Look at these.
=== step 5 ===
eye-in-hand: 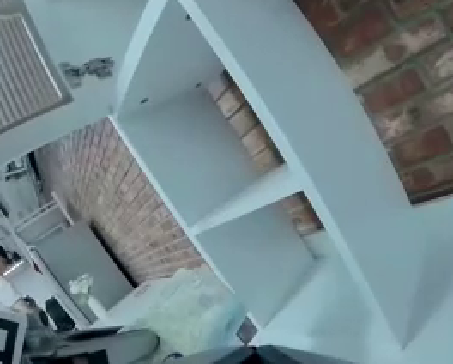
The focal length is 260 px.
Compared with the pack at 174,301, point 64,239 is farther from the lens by 1814 mm.
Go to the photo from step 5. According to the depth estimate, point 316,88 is 304 mm from the camera.
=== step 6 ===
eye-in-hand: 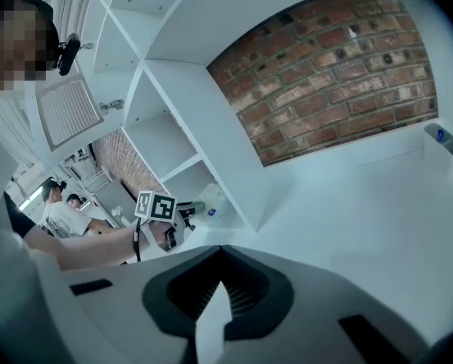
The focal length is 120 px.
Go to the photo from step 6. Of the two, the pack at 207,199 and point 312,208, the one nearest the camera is point 312,208.
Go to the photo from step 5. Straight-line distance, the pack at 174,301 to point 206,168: 298 mm.
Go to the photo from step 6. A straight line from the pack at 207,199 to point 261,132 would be 335 mm long.
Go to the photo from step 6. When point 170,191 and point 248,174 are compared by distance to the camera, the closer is point 248,174.
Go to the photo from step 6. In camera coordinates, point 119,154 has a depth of 1284 mm.
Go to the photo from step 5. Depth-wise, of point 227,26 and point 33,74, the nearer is point 227,26.
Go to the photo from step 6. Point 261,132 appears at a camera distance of 473 mm.
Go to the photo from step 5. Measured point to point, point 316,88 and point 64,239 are 2410 mm apart.
